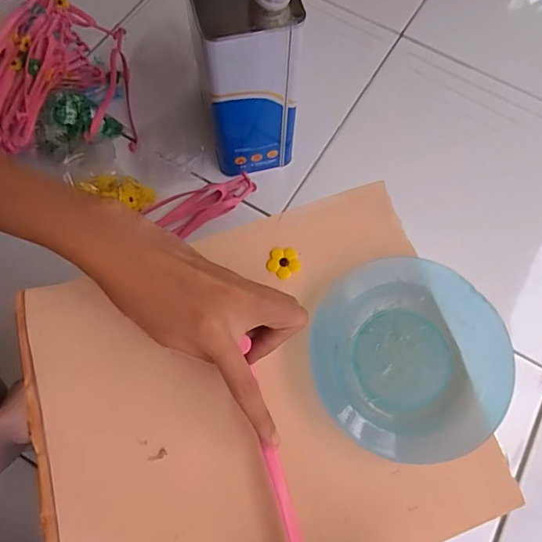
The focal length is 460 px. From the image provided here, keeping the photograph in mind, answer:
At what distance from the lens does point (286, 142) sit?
1.970ft

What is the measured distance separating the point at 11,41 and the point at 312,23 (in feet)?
1.47

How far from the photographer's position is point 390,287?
0.32 meters

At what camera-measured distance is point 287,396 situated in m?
0.31

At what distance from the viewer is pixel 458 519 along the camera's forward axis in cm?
28.1

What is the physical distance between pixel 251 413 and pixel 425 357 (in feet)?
0.42

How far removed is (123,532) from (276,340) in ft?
0.47

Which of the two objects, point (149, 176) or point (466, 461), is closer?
point (466, 461)

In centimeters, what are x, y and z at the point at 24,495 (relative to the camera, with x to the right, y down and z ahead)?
(-31.1, 28.3, 59.2)

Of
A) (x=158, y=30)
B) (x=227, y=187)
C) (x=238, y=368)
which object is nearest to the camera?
(x=238, y=368)

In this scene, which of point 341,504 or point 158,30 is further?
point 158,30

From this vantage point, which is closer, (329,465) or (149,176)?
(329,465)

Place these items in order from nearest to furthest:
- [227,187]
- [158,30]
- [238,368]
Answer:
[238,368] < [227,187] < [158,30]

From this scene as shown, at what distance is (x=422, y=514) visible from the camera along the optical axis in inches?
11.17

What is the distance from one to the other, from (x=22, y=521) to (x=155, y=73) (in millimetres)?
608

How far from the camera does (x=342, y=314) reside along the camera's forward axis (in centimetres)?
30.9

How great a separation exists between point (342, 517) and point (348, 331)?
11.5cm

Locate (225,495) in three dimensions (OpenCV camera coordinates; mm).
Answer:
(-28, 138, 285)

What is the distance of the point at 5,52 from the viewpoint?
1.925 ft

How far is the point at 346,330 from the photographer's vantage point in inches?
12.20

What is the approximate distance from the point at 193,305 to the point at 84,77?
52.9 cm

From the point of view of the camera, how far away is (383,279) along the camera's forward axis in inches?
12.58

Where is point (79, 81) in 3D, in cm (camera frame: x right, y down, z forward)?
(-26.5, -26.4, 63.6)
